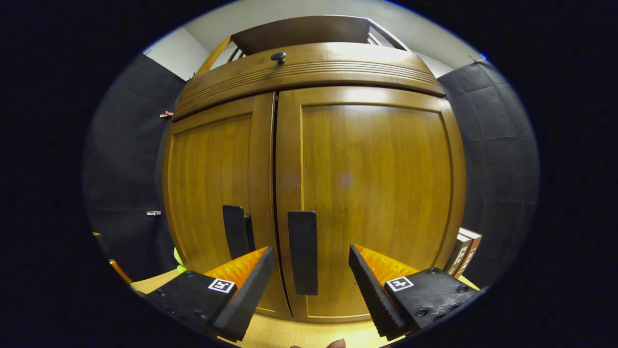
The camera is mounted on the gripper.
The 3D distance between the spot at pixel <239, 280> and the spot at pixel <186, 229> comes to 10 inches.
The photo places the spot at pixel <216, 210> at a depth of 8 inches.
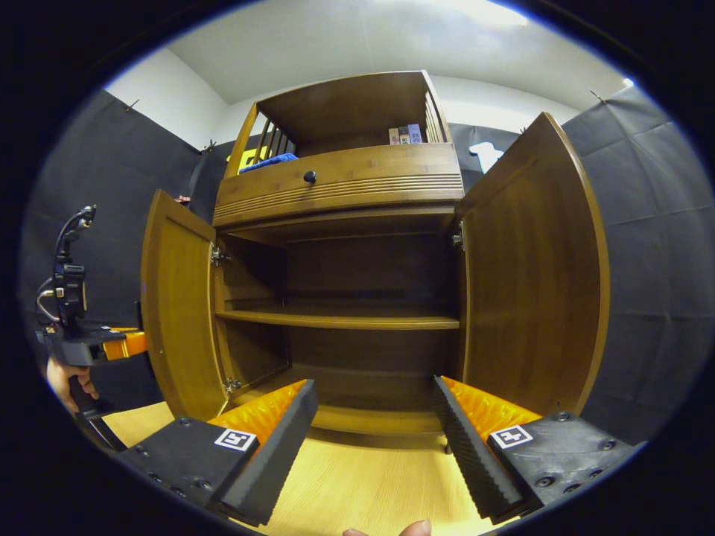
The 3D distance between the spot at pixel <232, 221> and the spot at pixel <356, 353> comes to 23 inches.
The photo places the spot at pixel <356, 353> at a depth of 30 inches.
